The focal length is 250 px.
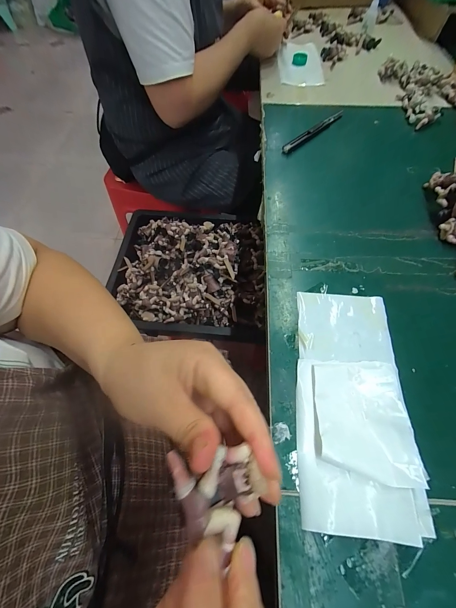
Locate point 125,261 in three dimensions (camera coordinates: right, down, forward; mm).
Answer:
(-230, -96, 568)

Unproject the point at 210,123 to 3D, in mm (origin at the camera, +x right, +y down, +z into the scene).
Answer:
(-44, -467, 654)

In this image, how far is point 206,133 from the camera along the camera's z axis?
64.8 centimetres

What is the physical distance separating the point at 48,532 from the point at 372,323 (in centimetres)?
33.0

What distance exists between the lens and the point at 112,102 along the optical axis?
0.578 m

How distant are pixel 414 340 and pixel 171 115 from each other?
0.570 metres

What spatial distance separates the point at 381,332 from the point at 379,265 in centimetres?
9.5

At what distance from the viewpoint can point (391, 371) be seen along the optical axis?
252 mm

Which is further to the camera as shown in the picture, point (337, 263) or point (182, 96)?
point (182, 96)

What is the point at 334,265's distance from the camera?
0.322m

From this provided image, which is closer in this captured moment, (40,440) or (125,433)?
(40,440)

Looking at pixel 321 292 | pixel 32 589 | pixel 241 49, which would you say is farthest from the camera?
pixel 241 49

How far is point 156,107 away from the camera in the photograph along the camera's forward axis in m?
0.495

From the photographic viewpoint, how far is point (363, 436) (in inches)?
8.84

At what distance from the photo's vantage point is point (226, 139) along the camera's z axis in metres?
0.693

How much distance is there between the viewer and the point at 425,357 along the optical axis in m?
0.267

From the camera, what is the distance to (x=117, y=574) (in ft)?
0.736

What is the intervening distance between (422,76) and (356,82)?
0.406ft

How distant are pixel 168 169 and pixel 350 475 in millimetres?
714

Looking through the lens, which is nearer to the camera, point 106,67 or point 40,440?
point 40,440

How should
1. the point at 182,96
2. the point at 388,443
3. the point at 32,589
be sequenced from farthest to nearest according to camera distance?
the point at 182,96 > the point at 388,443 > the point at 32,589

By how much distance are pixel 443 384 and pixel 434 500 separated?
10.3 centimetres

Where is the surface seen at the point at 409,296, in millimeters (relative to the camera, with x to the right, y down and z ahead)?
(214, -9, 299)
